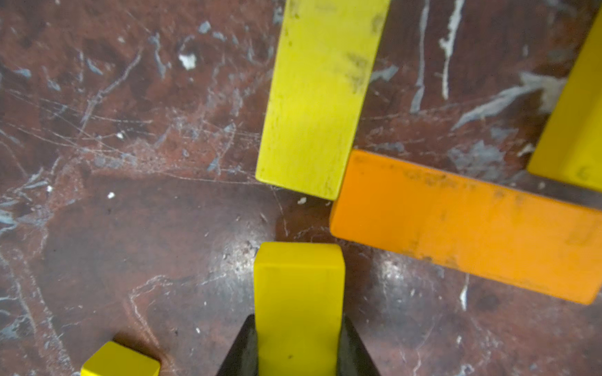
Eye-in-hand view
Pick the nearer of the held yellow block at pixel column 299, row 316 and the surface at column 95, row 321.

The held yellow block at pixel column 299, row 316.

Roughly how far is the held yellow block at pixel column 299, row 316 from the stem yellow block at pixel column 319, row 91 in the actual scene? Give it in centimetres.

6.9 centimeters.

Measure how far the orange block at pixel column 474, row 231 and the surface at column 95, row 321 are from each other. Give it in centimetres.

17.4 centimeters.

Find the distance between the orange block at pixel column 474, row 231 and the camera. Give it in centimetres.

7.6 centimeters.

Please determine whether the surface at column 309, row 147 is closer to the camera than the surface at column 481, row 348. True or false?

True.

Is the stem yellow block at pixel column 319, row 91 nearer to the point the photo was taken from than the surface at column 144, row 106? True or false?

True.

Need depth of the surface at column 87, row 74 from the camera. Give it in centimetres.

9.2 centimeters.

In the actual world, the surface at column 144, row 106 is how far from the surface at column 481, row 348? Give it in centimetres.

16.8 centimeters.

